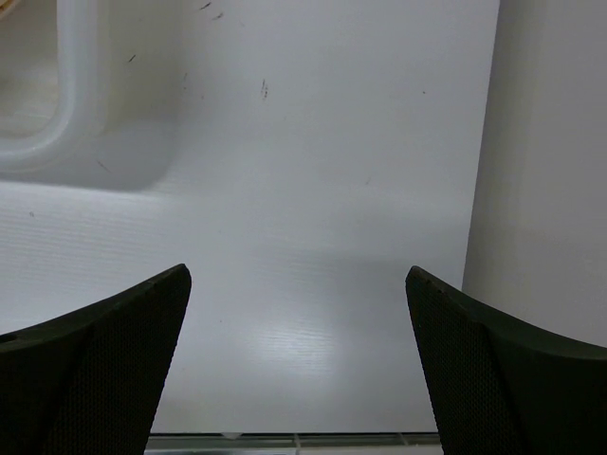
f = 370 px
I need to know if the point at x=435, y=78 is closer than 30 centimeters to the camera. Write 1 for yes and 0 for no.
0
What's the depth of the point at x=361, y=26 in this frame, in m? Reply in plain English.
The point at x=361, y=26 appears at a camera distance of 0.356 meters.
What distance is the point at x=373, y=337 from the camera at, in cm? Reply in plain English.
The point at x=373, y=337 is at a depth of 38.4 centimeters.
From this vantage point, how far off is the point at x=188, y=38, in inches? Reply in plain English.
The distance between the lens and the point at x=188, y=38 is 12.9 inches.
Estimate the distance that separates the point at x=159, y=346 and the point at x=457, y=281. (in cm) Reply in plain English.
The distance separating the point at x=159, y=346 and the point at x=457, y=281 is roughly 34.6 centimeters.
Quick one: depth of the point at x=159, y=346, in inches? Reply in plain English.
From the viewpoint of this photo, the point at x=159, y=346 is 4.7 inches away.
